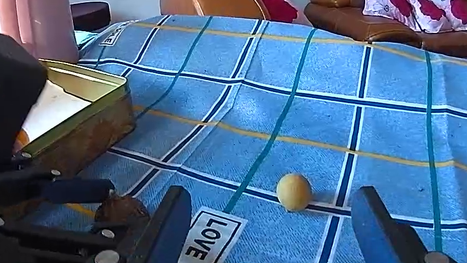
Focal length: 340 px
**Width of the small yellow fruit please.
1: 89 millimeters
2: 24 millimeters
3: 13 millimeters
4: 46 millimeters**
2: 24 millimeters

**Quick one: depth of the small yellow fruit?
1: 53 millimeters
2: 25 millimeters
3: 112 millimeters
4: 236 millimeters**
4: 236 millimeters

